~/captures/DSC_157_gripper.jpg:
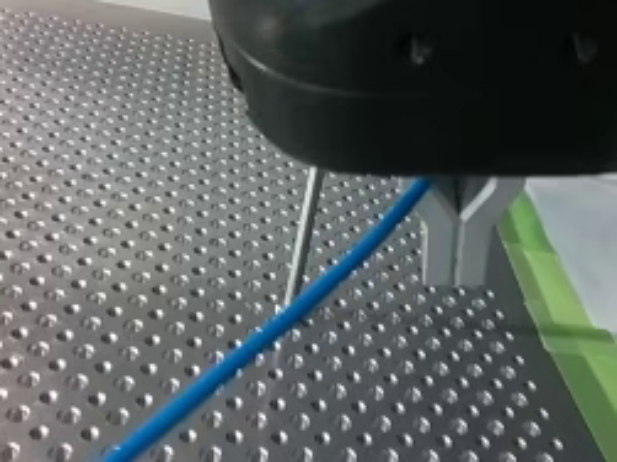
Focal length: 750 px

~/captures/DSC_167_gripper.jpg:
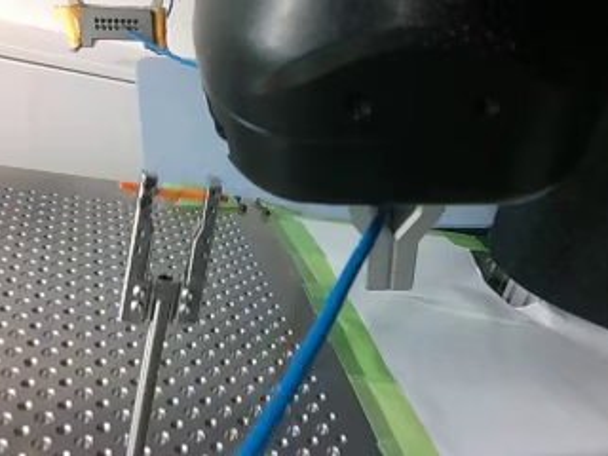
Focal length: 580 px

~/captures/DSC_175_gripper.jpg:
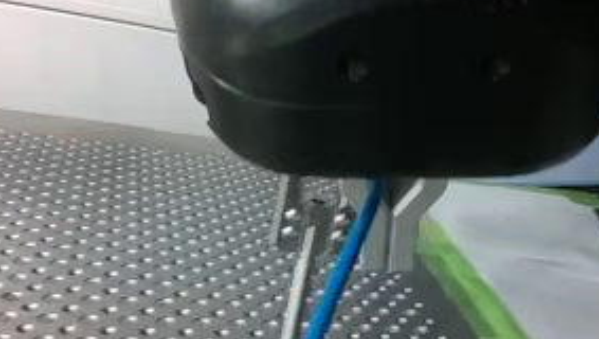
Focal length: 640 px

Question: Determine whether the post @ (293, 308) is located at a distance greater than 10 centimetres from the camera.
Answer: Yes.

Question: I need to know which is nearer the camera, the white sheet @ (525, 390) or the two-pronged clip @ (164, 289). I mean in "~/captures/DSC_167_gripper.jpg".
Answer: The two-pronged clip.

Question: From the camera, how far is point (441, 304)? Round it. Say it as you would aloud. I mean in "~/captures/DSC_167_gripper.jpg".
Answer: Sixty-three centimetres.

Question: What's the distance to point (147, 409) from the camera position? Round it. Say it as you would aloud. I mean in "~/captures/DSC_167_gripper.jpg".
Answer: Twenty-seven centimetres.

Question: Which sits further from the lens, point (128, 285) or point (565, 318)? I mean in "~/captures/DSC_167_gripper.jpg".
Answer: Point (565, 318).

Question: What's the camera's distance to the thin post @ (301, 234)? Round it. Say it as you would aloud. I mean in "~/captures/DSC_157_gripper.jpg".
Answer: Thirty-nine centimetres.

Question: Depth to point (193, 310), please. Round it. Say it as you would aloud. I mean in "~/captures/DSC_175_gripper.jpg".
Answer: Thirty-eight centimetres.

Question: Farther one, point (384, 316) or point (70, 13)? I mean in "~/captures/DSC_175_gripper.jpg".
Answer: Point (70, 13).

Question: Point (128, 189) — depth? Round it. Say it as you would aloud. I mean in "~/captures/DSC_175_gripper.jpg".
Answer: Fifty-two centimetres.

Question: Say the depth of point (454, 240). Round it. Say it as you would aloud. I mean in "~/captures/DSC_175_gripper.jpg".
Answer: Fifty-six centimetres.

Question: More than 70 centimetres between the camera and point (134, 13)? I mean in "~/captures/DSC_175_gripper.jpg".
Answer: Yes.

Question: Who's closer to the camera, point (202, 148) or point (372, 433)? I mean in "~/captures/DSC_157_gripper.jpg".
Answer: Point (372, 433).

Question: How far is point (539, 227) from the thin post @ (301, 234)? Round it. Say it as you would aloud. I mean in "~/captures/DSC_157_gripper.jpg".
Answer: Twenty-four centimetres.

